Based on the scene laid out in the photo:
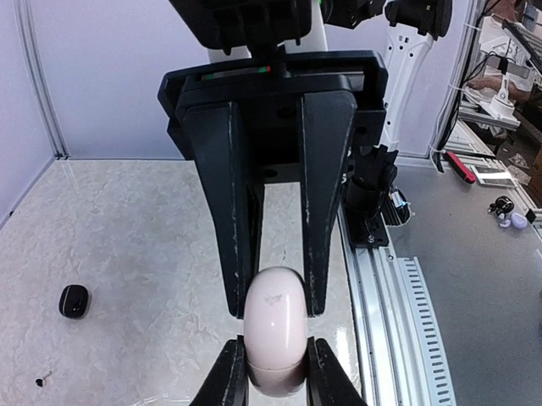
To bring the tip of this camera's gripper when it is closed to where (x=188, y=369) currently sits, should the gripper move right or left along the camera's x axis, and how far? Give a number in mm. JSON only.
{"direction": "left", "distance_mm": 105}

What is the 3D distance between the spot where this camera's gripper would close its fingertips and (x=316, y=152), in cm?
6.9

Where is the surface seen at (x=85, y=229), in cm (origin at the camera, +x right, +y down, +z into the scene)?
(-34.6, 4.9, 48.3)

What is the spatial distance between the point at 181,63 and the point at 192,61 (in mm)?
25

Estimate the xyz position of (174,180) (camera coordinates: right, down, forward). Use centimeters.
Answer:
(-20.3, -4.7, 59.7)

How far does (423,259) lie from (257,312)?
1.526 ft

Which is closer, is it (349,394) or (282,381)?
(349,394)

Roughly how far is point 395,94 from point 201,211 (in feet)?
1.26

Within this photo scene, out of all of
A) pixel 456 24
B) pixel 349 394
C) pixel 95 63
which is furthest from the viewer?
pixel 95 63

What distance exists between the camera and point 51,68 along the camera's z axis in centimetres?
54.7

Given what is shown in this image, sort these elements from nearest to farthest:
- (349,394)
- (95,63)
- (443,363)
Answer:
(349,394), (443,363), (95,63)

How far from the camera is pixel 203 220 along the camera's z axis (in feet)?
1.70

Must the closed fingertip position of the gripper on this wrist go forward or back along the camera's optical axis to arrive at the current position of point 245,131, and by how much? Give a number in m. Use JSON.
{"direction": "forward", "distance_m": 0.024}

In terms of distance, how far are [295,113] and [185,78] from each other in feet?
0.17

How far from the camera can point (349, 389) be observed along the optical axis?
0.202ft

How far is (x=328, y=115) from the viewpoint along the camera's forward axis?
100 mm

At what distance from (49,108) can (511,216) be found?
1.17 meters

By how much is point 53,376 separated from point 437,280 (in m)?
0.59

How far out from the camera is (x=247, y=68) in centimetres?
11.4

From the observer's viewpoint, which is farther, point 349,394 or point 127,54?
point 127,54

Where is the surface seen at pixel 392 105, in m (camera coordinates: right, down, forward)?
(0.187, -0.152, 0.423)

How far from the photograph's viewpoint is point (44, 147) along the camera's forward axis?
0.64 metres

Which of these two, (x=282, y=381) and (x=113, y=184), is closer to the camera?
(x=282, y=381)

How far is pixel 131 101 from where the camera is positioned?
24.72 inches

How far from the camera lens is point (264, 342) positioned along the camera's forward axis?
8.1 cm

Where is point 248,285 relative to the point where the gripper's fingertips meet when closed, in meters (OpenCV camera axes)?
(-0.009, -0.022, 0.008)

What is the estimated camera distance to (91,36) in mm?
511
